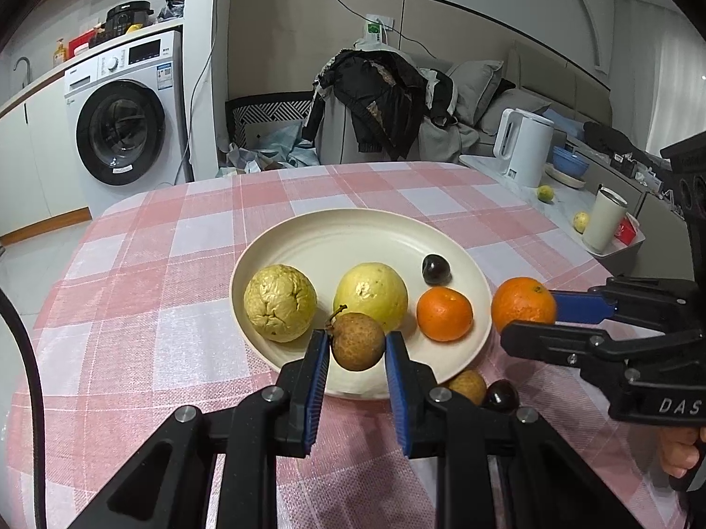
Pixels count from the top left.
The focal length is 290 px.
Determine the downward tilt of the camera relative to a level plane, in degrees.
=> 39
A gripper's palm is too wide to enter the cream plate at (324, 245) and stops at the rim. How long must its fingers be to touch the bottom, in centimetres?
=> 2.2
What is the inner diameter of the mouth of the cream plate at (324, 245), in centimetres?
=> 18.8
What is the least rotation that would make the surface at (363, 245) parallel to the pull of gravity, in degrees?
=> 83
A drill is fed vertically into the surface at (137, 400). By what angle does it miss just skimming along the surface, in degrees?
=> 90
